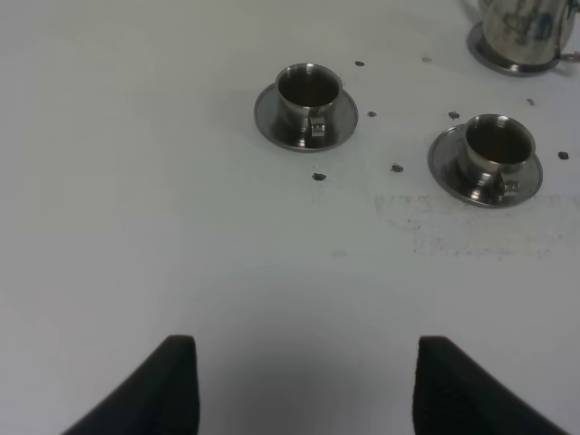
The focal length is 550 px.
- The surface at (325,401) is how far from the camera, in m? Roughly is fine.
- 0.37m.
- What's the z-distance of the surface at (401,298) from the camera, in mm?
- 418mm.
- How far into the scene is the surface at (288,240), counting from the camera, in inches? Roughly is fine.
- 18in.
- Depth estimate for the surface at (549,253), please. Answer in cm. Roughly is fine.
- 45cm.
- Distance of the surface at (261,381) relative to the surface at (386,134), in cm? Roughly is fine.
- 27cm.
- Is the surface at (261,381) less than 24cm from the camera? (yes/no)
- No.
